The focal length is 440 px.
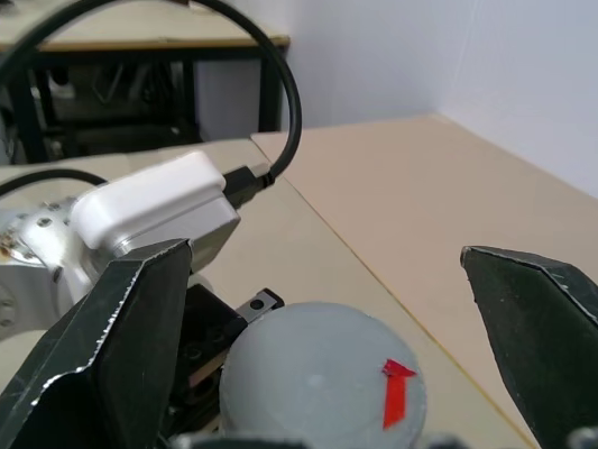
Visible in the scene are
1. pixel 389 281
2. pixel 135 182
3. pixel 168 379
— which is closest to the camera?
pixel 168 379

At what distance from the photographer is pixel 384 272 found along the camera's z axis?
0.45 m

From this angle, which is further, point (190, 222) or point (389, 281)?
point (389, 281)

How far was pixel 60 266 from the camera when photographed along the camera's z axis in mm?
175

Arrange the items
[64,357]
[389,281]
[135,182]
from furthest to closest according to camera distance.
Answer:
[389,281] → [135,182] → [64,357]

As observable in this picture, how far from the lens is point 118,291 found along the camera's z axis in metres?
0.07

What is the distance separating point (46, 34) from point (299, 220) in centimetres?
41.1

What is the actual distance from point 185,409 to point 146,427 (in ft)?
0.27

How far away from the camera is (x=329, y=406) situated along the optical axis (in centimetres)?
9.3

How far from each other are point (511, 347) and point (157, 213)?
0.09m

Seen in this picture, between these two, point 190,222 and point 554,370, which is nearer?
point 554,370

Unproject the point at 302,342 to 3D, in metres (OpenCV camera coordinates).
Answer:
(0.001, 0.028, 0.107)

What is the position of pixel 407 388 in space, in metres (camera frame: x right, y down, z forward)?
(0.024, 0.036, 0.098)

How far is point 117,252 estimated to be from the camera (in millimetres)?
112

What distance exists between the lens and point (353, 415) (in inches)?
3.62

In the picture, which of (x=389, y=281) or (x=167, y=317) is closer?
(x=167, y=317)

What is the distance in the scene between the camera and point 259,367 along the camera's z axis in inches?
4.10

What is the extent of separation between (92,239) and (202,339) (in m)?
0.07

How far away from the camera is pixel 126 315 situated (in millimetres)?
65

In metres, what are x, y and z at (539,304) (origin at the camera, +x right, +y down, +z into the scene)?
(0.041, 0.014, 0.076)

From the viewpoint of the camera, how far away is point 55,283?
181 mm

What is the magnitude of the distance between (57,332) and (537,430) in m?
0.08

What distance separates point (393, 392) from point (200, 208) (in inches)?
2.65
